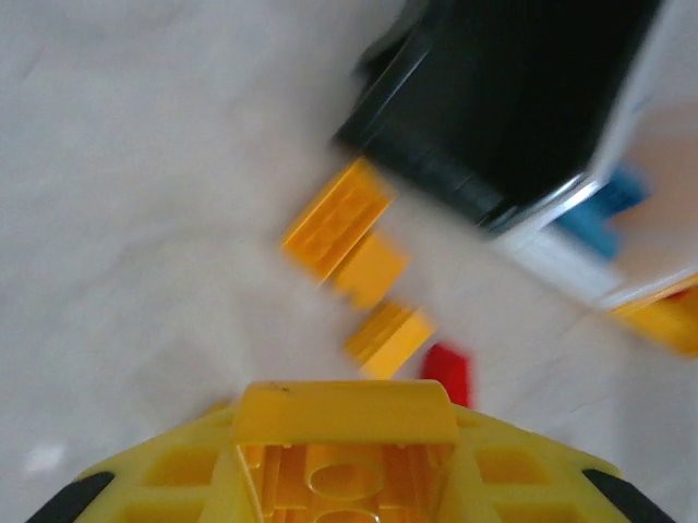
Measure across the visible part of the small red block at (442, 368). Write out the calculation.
Real size ~ 3.4 cm
Edges: (425, 358), (471, 386)
Size in pixels = sqrt((471 - 425)**2 + (386 - 358)**2) = 54 px
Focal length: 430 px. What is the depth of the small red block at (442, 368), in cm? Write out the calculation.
Distance from the camera = focal length * real size / size in pixels = 430 * 3.4 / 54 = 27.1 cm
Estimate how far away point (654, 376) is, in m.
0.399
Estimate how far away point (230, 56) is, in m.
0.228
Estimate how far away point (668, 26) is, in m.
0.234
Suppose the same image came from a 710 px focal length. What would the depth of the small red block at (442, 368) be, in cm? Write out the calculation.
Distance from the camera = focal length * real size / size in pixels = 710 * 3.4 / 54 = 44.7 cm
